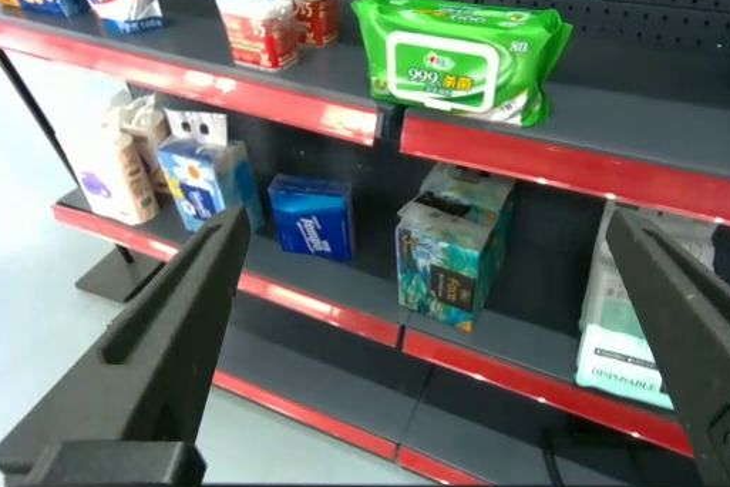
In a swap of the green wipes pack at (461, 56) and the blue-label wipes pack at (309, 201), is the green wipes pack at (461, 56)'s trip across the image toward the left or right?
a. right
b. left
b.
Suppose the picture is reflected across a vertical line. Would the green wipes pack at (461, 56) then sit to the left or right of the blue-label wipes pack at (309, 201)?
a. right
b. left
b.
